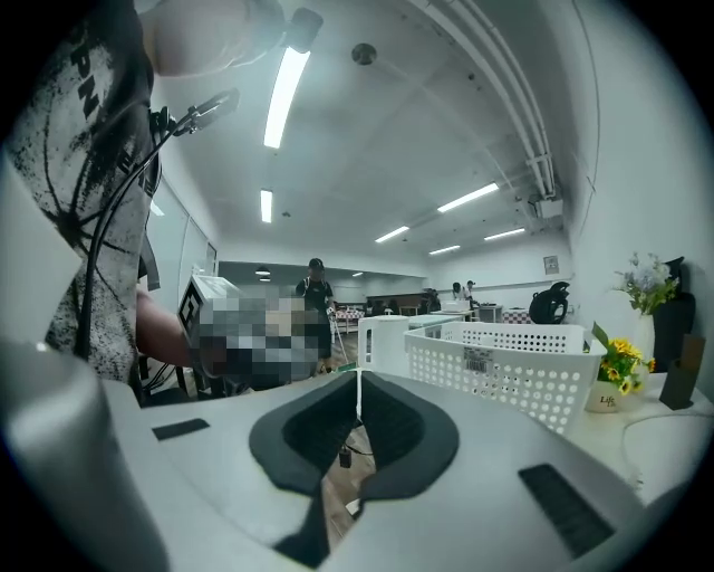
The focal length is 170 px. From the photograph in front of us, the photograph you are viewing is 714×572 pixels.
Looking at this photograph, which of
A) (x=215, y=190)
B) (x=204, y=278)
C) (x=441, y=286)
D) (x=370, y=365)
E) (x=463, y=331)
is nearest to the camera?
(x=204, y=278)

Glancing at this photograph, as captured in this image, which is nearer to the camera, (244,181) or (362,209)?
(244,181)

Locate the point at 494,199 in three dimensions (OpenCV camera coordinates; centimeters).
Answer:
(344.0, -222.5, 328.4)

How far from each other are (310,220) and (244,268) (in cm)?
295.6

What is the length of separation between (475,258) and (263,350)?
23.323 ft

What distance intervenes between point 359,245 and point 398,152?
3529 millimetres

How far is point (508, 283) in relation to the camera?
15.362 feet

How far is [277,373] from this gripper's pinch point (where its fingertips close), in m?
0.09

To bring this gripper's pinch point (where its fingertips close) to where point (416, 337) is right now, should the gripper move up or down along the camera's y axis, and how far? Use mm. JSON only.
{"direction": "down", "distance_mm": 52}

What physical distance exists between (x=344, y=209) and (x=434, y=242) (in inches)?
152.83

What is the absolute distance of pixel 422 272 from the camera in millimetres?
6980

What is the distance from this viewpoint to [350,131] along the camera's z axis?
215.3 centimetres

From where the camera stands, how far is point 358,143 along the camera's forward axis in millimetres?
2409

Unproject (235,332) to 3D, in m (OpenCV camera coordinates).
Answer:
(-0.138, 0.050, 0.163)

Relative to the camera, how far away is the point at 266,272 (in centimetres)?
551.7

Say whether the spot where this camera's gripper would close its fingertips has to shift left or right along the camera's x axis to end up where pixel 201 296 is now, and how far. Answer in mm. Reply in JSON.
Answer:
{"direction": "left", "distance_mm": 168}

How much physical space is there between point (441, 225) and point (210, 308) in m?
6.01

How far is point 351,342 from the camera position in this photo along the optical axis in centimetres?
423.0

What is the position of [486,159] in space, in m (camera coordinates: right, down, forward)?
(2.447, -2.443, 2.276)

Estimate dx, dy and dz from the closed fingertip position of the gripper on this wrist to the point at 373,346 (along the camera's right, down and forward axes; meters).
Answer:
(0.057, 0.148, 0.446)

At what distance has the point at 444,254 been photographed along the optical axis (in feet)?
21.33

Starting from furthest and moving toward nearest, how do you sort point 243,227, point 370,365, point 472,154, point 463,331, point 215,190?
point 243,227
point 215,190
point 472,154
point 370,365
point 463,331

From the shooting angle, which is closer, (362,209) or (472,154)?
(472,154)

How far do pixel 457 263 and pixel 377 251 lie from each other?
323.4 centimetres

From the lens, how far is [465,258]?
229.20 inches

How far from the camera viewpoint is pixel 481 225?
15.296ft

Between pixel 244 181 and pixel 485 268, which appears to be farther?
pixel 485 268
